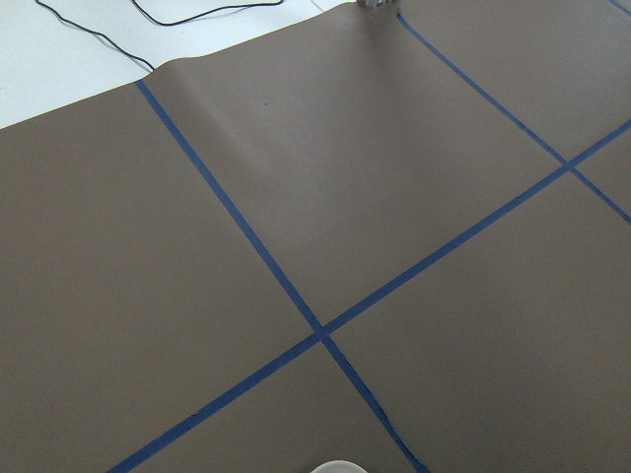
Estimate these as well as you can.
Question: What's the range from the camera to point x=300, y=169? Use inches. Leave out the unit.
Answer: 21

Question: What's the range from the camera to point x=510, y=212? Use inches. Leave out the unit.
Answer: 21

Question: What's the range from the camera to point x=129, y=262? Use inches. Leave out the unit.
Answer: 18

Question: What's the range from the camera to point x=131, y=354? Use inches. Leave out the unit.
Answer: 16

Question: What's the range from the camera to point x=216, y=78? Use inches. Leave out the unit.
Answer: 24

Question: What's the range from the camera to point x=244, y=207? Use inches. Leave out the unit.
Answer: 20

